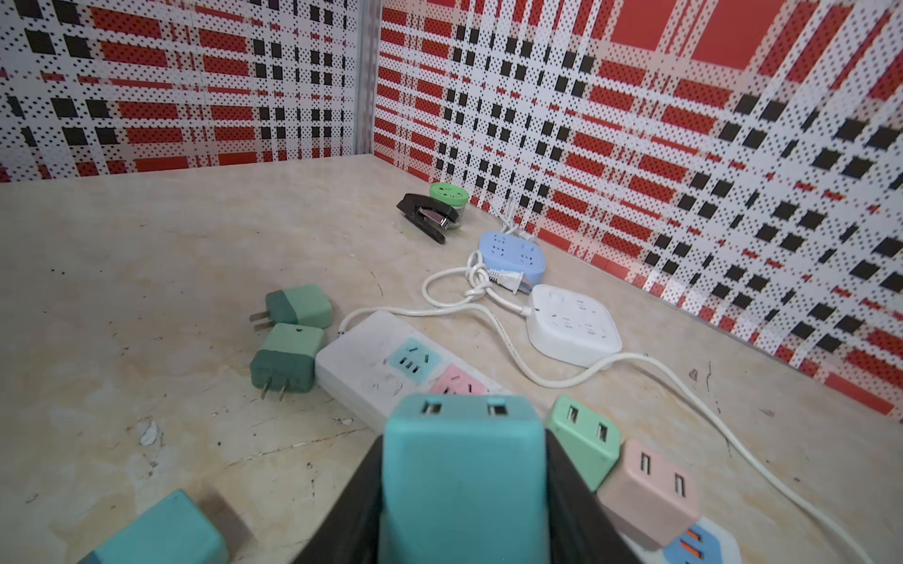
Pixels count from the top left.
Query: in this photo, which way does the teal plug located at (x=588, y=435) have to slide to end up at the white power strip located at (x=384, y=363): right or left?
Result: left
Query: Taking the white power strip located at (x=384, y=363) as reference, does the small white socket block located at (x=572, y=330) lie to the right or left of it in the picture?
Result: right
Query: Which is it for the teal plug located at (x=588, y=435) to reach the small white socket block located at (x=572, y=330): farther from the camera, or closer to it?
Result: farther
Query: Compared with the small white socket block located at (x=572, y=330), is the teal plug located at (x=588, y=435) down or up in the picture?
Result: down
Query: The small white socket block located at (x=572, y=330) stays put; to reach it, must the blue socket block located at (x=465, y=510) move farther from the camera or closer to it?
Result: farther
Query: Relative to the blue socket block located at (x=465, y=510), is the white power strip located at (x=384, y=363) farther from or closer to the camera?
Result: farther
